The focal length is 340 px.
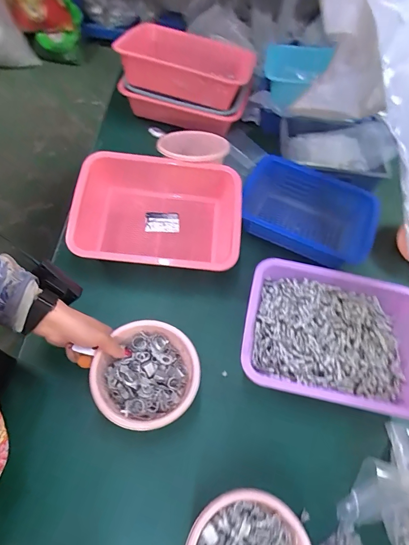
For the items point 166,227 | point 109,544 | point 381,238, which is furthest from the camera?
point 381,238

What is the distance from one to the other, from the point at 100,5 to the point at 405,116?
2.481 m

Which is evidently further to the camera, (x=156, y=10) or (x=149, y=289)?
(x=156, y=10)

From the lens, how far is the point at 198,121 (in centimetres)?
79.9

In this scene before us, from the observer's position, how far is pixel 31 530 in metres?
0.506

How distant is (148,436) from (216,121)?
2.252ft

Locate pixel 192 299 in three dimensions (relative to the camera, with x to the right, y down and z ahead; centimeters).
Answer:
(-2.4, 5.3, 67.4)

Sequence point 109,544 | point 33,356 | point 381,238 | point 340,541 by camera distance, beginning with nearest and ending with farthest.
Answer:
1. point 340,541
2. point 109,544
3. point 33,356
4. point 381,238

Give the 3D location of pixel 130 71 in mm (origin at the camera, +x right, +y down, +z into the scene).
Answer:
(-168, -458, 772)

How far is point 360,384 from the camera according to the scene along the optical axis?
54.1 centimetres

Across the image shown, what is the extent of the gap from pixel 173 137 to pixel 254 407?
0.590 meters

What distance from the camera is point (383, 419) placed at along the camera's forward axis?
0.525 metres

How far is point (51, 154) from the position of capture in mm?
1806

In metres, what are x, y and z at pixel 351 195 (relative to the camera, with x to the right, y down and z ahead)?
(0.302, -0.158, 0.699)

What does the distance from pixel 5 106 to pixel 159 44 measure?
4.828ft

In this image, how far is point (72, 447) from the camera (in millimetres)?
569

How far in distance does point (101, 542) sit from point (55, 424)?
18.9 centimetres

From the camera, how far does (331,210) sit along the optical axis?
741mm

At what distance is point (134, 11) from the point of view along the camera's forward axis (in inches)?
80.44

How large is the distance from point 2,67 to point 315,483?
2439mm

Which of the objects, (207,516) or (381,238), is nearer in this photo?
(207,516)

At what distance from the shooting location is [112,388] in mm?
497

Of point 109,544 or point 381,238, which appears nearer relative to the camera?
point 109,544
